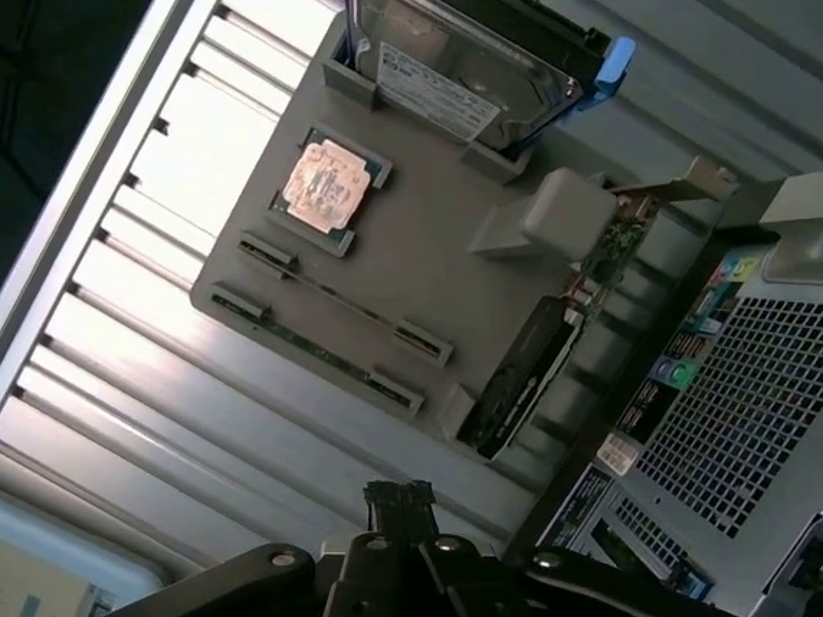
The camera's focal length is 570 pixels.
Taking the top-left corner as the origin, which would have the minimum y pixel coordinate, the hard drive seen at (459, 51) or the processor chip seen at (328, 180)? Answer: the hard drive
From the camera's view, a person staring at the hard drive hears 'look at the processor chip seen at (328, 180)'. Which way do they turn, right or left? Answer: left
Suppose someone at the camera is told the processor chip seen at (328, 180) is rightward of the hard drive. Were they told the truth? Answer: no
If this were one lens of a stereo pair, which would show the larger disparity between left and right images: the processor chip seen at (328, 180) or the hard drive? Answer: the hard drive
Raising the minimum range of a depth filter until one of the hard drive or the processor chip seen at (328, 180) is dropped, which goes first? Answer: the hard drive
